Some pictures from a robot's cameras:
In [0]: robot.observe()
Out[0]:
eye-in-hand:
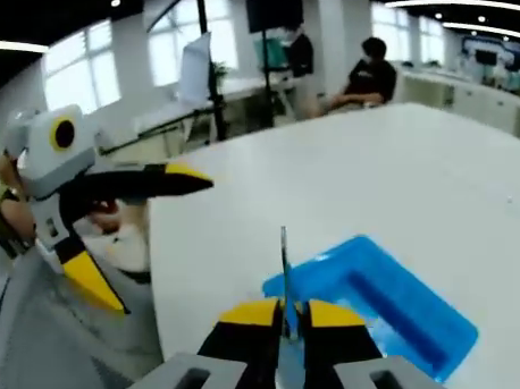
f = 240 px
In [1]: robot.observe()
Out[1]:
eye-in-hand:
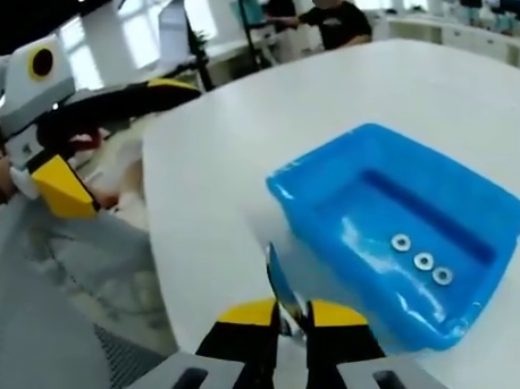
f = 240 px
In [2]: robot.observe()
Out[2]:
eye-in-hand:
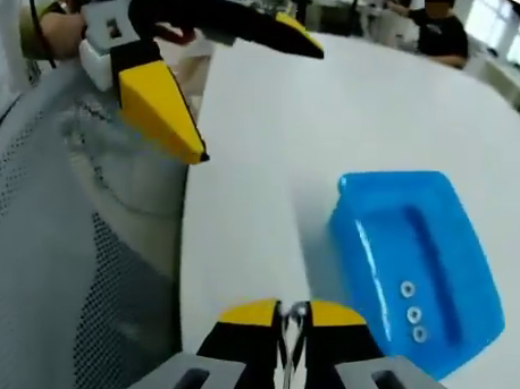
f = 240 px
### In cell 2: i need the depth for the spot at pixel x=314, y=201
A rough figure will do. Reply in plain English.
23 centimetres or so.

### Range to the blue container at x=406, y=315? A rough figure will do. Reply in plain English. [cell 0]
Around 18 centimetres.

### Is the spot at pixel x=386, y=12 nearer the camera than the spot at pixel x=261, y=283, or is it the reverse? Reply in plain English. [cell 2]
Should be the spot at pixel x=261, y=283.

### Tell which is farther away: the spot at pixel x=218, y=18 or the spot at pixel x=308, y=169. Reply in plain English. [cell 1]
My answer is the spot at pixel x=218, y=18.

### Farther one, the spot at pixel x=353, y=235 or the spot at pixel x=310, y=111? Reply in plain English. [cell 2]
The spot at pixel x=310, y=111.

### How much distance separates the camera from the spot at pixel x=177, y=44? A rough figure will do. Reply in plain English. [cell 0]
That's 300 centimetres.

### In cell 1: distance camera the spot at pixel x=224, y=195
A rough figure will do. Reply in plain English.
Close to 28 centimetres.

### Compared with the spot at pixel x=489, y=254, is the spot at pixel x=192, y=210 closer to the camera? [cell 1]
No

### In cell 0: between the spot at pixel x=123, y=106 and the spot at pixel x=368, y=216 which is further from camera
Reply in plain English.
The spot at pixel x=123, y=106 is more distant.

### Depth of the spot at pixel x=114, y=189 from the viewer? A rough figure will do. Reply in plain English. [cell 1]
The spot at pixel x=114, y=189 sits about 77 centimetres away.

